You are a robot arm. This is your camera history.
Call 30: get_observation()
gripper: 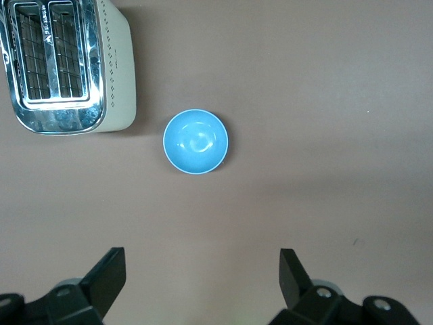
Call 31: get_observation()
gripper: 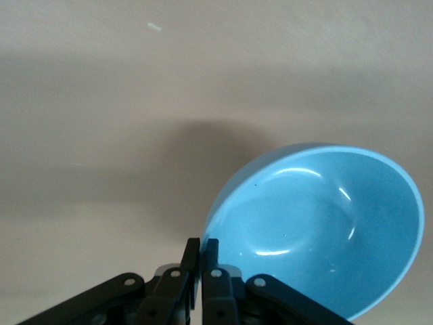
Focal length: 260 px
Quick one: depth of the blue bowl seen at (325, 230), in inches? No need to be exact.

7 inches

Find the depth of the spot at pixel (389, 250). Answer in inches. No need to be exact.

6 inches

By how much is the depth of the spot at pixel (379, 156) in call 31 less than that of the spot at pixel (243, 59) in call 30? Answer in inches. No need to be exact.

16 inches

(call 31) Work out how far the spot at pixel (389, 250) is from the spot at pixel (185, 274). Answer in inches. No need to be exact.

5 inches

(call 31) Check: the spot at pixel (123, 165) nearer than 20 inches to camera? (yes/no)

Yes

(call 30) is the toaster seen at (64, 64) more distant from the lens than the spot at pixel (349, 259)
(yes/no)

No

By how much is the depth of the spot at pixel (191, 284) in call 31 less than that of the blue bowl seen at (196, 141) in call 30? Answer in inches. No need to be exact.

18 inches

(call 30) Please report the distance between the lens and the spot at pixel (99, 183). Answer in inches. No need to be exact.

24 inches

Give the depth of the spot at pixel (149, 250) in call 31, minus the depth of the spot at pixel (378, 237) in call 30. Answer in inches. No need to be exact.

-14 inches

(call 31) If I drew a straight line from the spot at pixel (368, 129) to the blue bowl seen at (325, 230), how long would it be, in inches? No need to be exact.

5 inches

